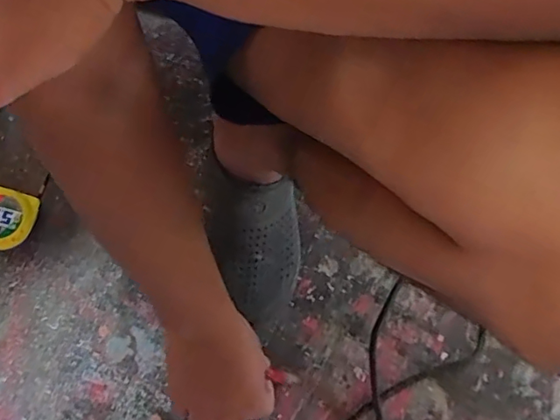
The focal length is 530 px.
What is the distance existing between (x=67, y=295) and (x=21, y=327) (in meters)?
0.06

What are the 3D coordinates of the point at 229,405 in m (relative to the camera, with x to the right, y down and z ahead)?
(-0.048, 0.167, 0.473)

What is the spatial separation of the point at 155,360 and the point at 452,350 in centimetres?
31.8

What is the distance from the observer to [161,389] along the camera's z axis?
0.56 metres

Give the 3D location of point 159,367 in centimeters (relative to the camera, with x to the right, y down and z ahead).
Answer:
(-13.0, 16.5, 56.0)

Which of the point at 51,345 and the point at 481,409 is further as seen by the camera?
the point at 481,409

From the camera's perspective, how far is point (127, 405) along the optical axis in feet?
1.78

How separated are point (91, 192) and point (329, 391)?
34.6cm

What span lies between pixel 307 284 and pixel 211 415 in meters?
0.19

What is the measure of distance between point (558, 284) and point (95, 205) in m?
0.28

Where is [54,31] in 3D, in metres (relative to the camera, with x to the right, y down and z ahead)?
(-0.070, -0.056, 0.151)

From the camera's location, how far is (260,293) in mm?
560

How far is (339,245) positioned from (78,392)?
1.064 feet

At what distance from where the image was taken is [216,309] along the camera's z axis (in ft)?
1.51

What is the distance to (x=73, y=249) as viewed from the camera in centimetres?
56.6

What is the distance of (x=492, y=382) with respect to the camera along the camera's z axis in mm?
636

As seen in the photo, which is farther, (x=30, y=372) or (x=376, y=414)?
(x=376, y=414)

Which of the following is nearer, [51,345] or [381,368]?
[51,345]

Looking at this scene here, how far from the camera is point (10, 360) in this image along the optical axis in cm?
52.4

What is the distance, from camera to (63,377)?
0.53 metres

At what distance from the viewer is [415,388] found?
620 millimetres
